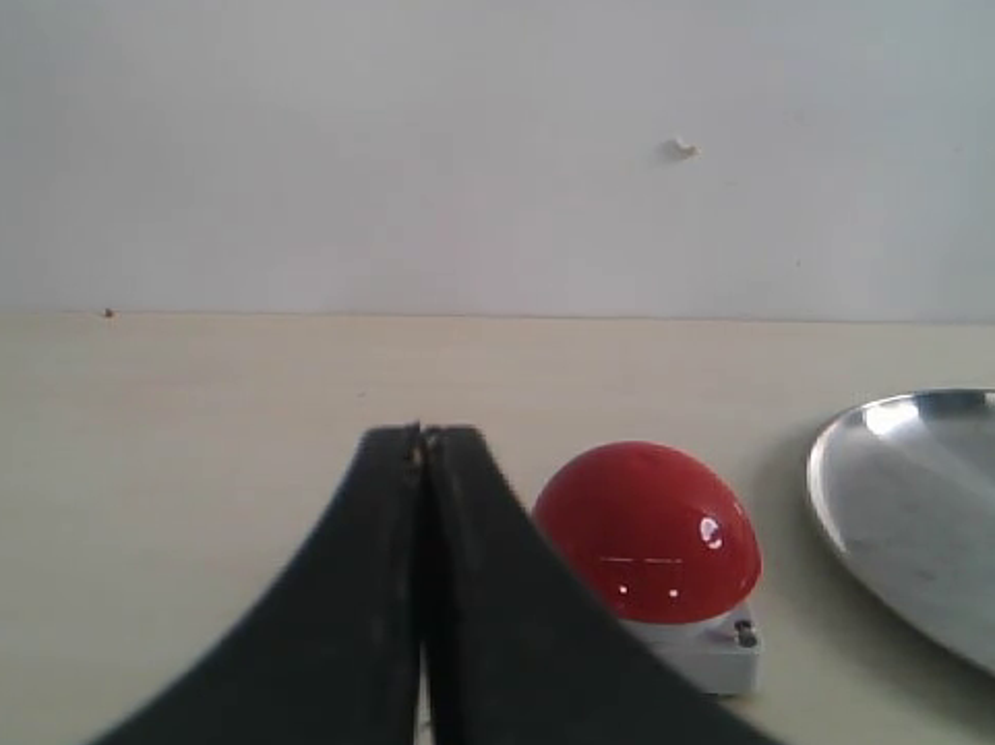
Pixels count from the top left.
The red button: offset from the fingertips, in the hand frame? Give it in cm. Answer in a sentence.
Along the gripper's own axes, the red button is offset from the fingertips by 8.8 centimeters to the right, 17.6 centimeters down and 22.9 centimeters forward.
